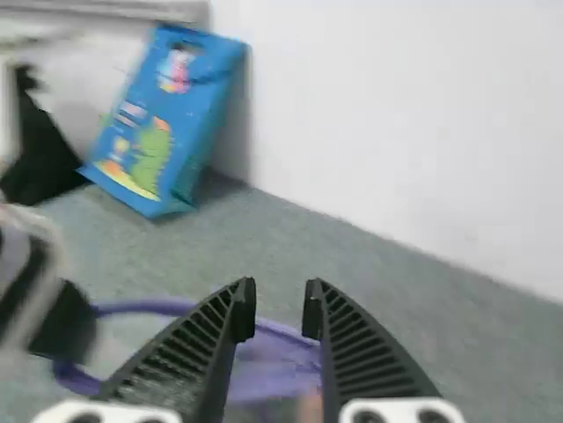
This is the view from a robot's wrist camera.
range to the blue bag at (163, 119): 55.2 cm
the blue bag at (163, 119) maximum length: 26.0 cm
